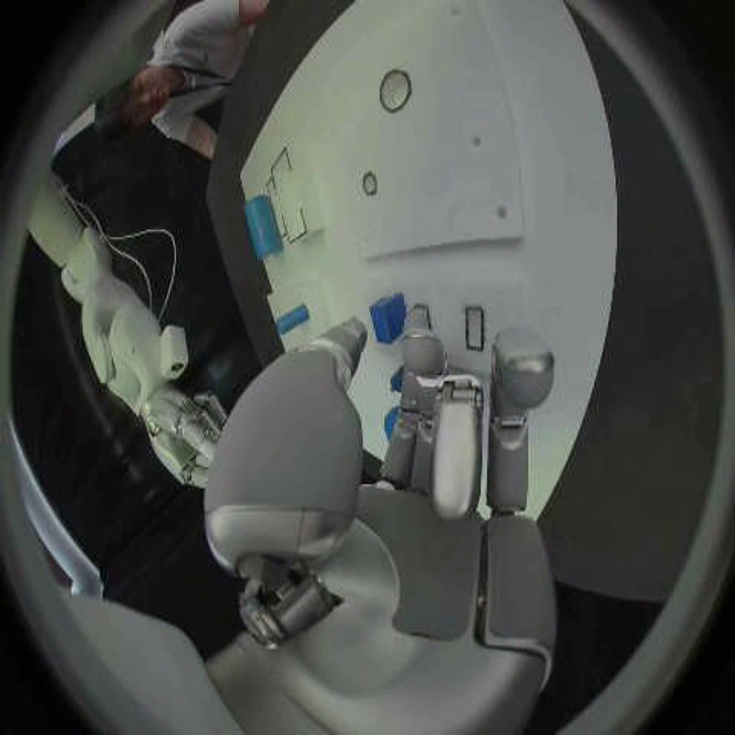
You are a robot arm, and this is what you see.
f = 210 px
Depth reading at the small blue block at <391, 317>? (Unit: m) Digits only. 0.135
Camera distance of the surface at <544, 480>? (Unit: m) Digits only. 0.127
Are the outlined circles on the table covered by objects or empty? Empty
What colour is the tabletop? The tabletop is white or a very pale grey.
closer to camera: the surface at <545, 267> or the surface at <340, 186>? surface at <545, 267>
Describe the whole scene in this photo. A robot hand with grey fingers reaches over a pale table marked with black outlines of circles and rectangles. Several blue objects sit on the table. Off to the left are another robotic arm and hand, and a person is partly visible near the upper left corner.
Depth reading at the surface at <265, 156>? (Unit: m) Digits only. 0.179
